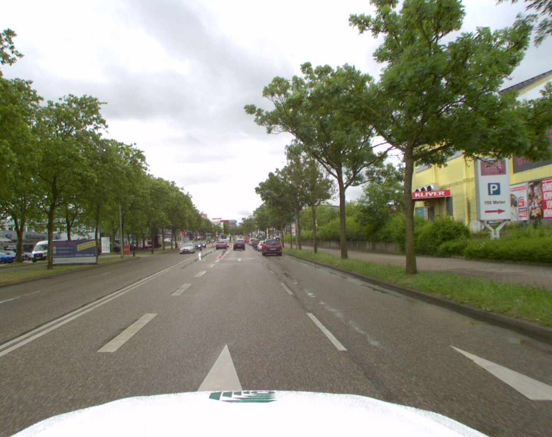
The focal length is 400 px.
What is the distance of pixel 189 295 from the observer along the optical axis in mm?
11107

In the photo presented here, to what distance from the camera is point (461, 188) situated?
1637 inches

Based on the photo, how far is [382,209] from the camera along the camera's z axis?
32344 mm

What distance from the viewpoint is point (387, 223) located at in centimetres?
3212

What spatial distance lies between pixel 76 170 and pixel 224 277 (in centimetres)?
1227

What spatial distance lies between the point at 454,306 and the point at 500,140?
6.17 meters

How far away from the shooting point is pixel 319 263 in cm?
2510

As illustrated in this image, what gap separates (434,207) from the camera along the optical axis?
48.2m

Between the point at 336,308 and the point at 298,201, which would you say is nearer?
the point at 336,308

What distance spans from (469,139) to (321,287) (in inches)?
247

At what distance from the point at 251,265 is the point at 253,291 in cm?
1240

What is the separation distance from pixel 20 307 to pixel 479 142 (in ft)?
49.0

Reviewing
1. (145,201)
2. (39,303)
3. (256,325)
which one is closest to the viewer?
(256,325)

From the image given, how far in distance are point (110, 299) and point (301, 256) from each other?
76.4ft

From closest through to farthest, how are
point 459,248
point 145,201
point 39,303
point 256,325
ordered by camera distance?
point 256,325, point 39,303, point 459,248, point 145,201

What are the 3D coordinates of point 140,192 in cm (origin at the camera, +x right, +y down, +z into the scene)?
(-1336, -243, 3803)

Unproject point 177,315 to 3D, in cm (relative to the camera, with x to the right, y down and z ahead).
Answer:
(-209, 199, 812)

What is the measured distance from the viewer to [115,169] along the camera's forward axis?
27418 millimetres

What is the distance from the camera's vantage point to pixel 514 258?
59.2 ft

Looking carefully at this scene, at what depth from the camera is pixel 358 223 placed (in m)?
39.9

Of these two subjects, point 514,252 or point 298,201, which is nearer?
point 514,252

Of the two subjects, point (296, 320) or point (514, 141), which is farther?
point (514, 141)

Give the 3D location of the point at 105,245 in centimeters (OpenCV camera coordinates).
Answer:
(-2531, 389, 5692)
